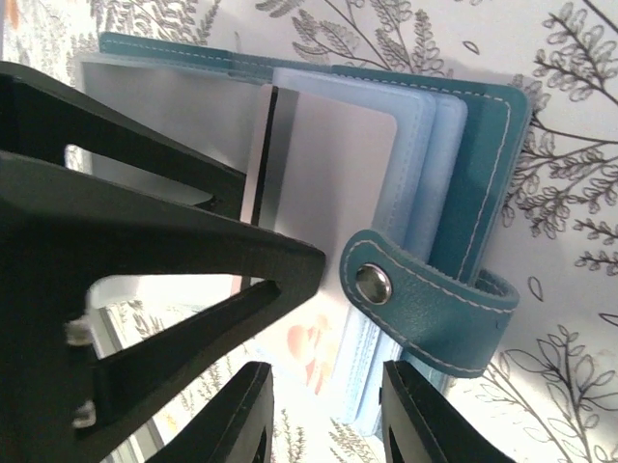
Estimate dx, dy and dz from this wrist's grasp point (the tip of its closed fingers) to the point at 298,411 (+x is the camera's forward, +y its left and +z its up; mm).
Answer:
(63, 9, -34)

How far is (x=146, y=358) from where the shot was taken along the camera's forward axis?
9.7 cm

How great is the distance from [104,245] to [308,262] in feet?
0.180

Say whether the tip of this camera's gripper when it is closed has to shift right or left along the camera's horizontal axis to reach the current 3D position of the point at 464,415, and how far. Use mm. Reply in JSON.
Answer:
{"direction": "right", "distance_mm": 36}

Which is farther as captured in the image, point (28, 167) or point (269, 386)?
point (269, 386)

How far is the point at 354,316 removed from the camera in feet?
0.366

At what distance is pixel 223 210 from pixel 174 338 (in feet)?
0.184

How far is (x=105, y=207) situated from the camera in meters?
0.069

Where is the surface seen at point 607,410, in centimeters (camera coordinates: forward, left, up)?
(8.4, -6.3, -3.8)

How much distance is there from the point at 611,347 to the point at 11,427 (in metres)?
0.112

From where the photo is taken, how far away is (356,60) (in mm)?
120

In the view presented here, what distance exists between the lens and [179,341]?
10.0 centimetres

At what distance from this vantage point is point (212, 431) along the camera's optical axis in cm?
6.2

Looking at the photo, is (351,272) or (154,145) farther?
(154,145)

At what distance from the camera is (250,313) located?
0.106 meters

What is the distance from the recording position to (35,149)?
0.376 ft

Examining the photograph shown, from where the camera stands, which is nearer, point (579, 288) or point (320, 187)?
point (579, 288)

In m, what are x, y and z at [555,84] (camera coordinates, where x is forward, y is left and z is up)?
(0.085, -0.052, 0.031)

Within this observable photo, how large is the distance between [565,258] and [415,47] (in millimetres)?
63

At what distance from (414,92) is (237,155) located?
0.075 meters

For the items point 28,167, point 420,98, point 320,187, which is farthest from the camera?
point 320,187

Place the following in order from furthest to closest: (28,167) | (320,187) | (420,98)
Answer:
(320,187) > (420,98) > (28,167)

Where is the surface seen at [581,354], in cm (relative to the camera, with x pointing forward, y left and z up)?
(8.6, -5.9, -2.7)

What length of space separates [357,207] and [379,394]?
5.1 centimetres

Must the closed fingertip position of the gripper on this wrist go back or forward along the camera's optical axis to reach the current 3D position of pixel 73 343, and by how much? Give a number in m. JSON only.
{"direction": "back", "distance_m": 0.020}

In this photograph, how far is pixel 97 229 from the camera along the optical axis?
0.065 m

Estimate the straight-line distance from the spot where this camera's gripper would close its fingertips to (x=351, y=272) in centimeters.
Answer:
2.6
